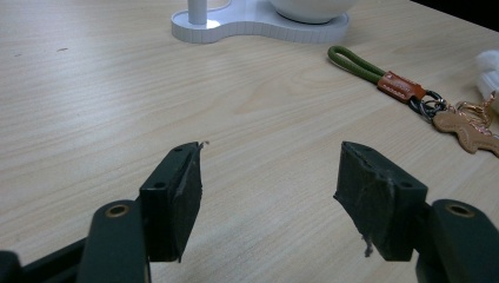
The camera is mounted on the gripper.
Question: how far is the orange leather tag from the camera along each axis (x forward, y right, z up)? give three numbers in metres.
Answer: (0.238, 0.137, 0.053)

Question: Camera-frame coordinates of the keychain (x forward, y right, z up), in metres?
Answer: (0.213, 0.179, 0.018)

